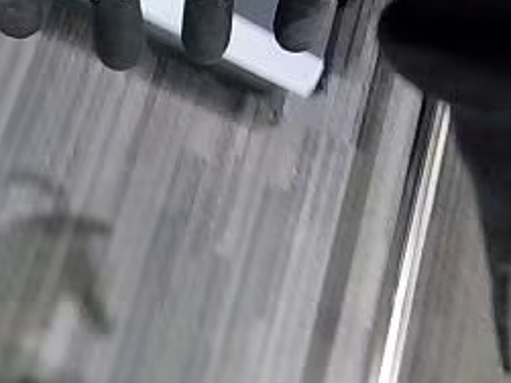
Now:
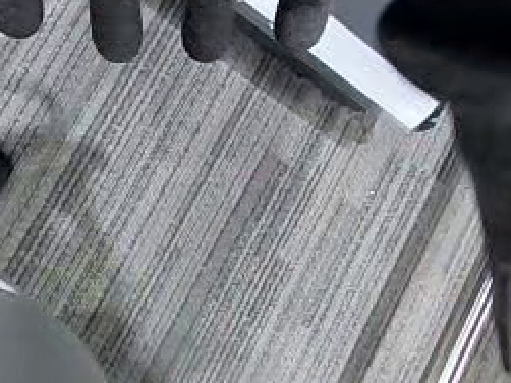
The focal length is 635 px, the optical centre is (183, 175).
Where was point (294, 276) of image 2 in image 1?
[237, 270]
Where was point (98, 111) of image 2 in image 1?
[2, 142]
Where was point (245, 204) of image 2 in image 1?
[171, 208]
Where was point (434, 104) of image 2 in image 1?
[321, 70]
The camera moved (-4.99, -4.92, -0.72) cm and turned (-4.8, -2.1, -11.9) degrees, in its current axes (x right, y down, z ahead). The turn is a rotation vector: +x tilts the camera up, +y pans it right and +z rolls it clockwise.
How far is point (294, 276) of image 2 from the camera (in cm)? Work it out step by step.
In image 1: (237, 270)
Lens distortion: small
Corrected for the turn = (237, 270) rotated by (4.8, 2.1, 11.9) degrees = (245, 228)
Disparity in x = 245 - 294 = -49 px
Pixels from centre = 245 - 183 = 62 px
Depth = (focal length · move right - pixels from centre · move ahead) / disparity = (635 · (-4.99) - 62 · (-0.72)) / (-49) = (-3168.65 - (-44.64)) / (-49) = -3124.01 / (-49) = 63.8 cm
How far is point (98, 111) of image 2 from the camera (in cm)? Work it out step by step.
In image 1: (2, 142)
Lens distortion: small
Corrected for the turn = (2, 142) rotated by (4.8, 2.1, 11.9) degrees = (41, 55)
Disparity in x = 41 - 98 = -57 px
Pixels from centre = 41 - 183 = -142 px
Depth = (focal length · move right - pixels from centre · move ahead) / disparity = (635 · (-4.99) - (-142) · (-0.72)) / (-57) = (-3168.65 - 102.24) / (-57) = -3270.89 / (-57) = 57.4 cm
